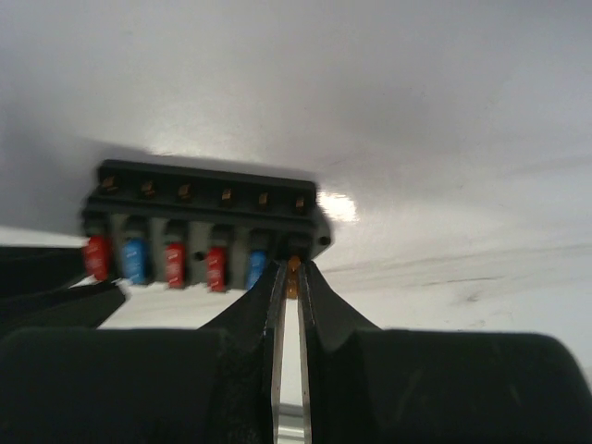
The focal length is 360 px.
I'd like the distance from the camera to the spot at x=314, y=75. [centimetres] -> The camera is 13.4 centimetres from the spot at x=314, y=75.
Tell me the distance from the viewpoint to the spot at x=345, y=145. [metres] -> About 0.149 metres.
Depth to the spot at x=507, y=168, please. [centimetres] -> About 15.5 centimetres from the camera.
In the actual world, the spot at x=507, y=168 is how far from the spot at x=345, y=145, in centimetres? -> Estimated: 7.2 centimetres.
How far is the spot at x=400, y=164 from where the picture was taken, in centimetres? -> Maybe 15.4 centimetres.
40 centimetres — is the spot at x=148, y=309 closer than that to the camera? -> Yes
